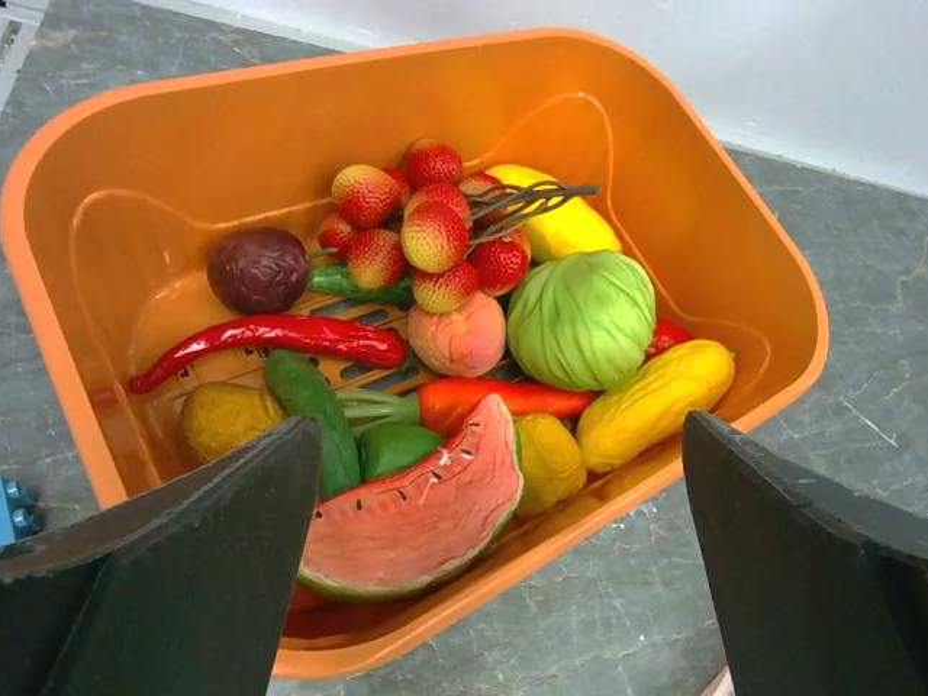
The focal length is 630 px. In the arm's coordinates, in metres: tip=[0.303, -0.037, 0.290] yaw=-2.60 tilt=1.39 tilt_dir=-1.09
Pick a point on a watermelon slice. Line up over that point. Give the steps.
Watermelon slice: pixel (400, 529)
Spot straight below the gripper: (392, 552)
Error right in the picture ≈ 0.004 m
Error up in the picture ≈ 0.013 m
Picture right, in the arm's axes = (cos(yaw), sin(yaw)) = (cos(-2.60), sin(-2.60)) = (-0.857, -0.516)
Picture up, in the arm's axes = (-sin(yaw), cos(yaw)) = (0.516, -0.857)
Move = error right · picture right + error up · picture up = 0.004 · (-0.857, -0.516) + 0.013 · (0.516, -0.857) = (0.003, -0.013) m
New position = tip + move = (0.303, -0.037) + (0.003, -0.013) = (0.306, -0.050) m
Length of the move = √(0.003² + (-0.013)²) = 0.013 m
Lined up to begin with (within 0.02 m)? 0.013 < 0.02, so yes
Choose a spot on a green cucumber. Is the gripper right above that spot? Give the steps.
Green cucumber: pixel (299, 384)
Spot straight below the gripper: (392, 552)
Error right in the picture ≈ -0.053 m
Error up in the picture ≈ 0.097 m
Picture right, in the arm's axes = (cos(yaw), sin(yaw)) = (cos(-2.60), sin(-2.60)) = (-0.857, -0.516)
Picture up, in the arm's axes = (-sin(yaw), cos(yaw)) = (0.516, -0.857)
Move = error right · picture right + error up · picture up = -0.053 · (-0.857, -0.516) + 0.097 · (0.516, -0.857) = (0.095, -0.056) m
New position = tip + move = (0.303, -0.037) + (0.095, -0.056) = (0.398, -0.093) m
Length of the move = √(0.095² + (-0.056)²) = 0.110 m
Lined up (within 0.02 m)? 0.110 ≥ 0.02, so no
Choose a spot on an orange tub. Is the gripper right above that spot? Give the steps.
Orange tub: pixel (179, 160)
Spot straight below the gripper: (392, 552)
Error right in the picture ≈ -0.131 m
Error up in the picture ≈ 0.193 m
Picture right, in the arm's axes = (cos(yaw), sin(yaw)) = (cos(-2.60), sin(-2.60)) = (-0.857, -0.516)
Picture up, in the arm's axes = (-sin(yaw), cos(yaw)) = (0.516, -0.857)
Move = error right · picture right + error up · picture up = -0.131 · (-0.857, -0.516) + 0.193 · (0.516, -0.857) = (0.212, -0.098) m
New position = tip + move = (0.303, -0.037) + (0.212, -0.098) = (0.515, -0.135) m
Length of the move = √(0.212² + (-0.098)²) = 0.234 m
Lined up (within 0.02 m)? 0.234 ≥ 0.02, so no
